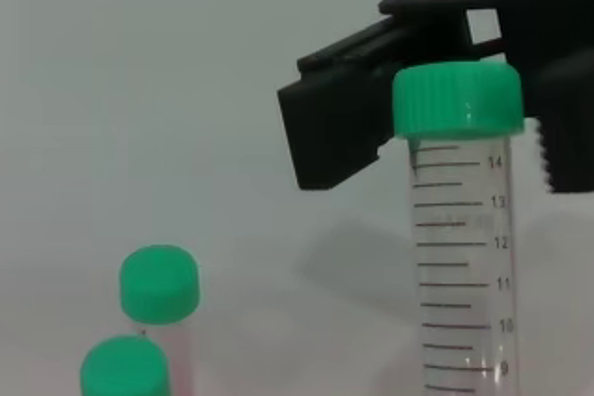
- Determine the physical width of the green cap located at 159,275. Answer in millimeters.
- 20 mm
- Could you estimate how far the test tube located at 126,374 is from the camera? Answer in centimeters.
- 26.0 cm
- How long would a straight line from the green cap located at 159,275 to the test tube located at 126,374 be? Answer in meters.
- 0.036 m
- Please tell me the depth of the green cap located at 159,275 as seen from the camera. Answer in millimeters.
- 291 mm
